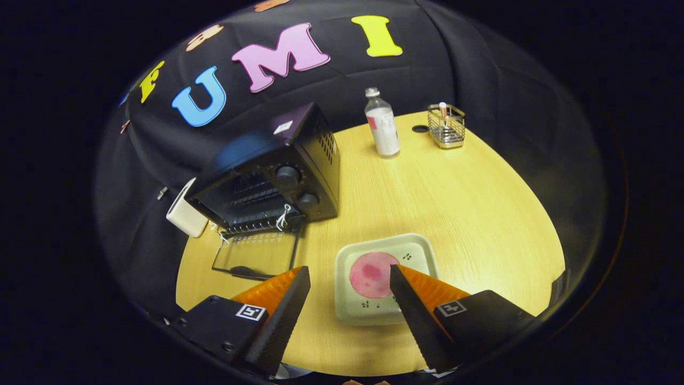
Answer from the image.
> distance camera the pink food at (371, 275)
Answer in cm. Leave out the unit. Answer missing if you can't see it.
24.2
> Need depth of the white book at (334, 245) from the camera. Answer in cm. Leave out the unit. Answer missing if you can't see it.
missing
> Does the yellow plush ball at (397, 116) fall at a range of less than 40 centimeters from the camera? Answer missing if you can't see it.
missing
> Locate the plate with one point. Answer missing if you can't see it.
(383, 247)
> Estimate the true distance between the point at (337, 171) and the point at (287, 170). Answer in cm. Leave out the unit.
17.0
